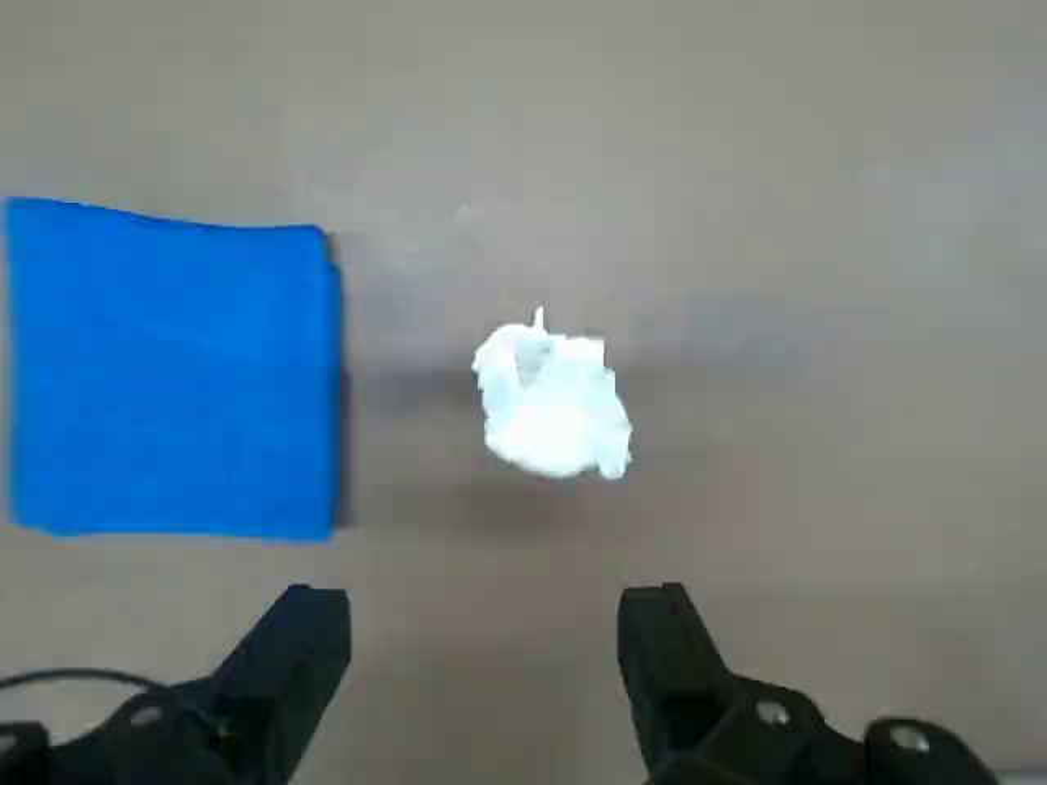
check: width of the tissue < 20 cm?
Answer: Yes.
